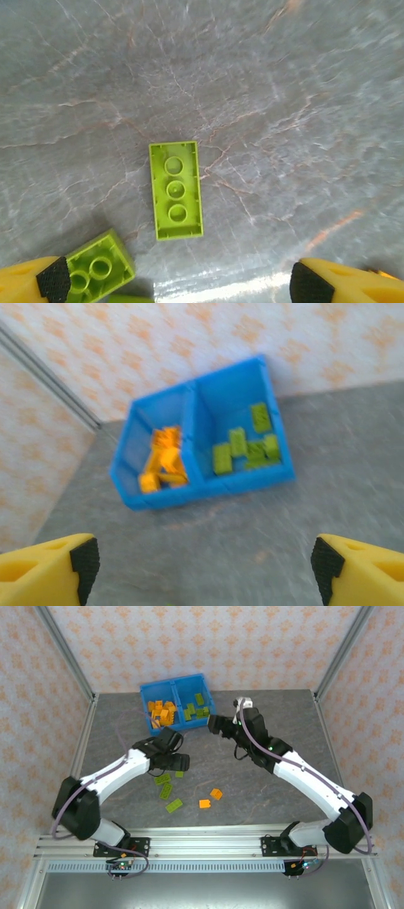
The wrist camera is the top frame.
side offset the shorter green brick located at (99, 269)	Left by 0.051 m.
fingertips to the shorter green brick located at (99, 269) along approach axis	0.058 m.
